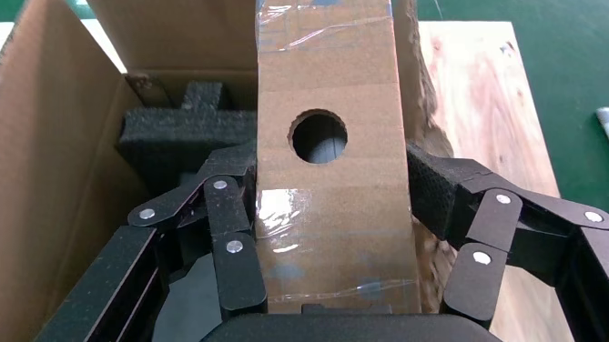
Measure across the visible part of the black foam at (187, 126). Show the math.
Real size ≈ 13.7 cm
Edge pixels: (129, 162), (230, 101)
Apparent size = √((230 - 129)² + (162 - 101)²) = 118 px
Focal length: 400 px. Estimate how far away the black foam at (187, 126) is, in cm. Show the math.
Distance = focal length · real size / apparent size = 400 · 13.7 / 118 = 46.4 cm
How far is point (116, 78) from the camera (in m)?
0.445
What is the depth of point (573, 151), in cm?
142.6
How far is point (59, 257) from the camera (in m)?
0.350
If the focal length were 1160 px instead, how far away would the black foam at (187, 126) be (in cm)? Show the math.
Distance = focal length · real size / apparent size = 1160 · 13.7 / 118 = 134.7 cm
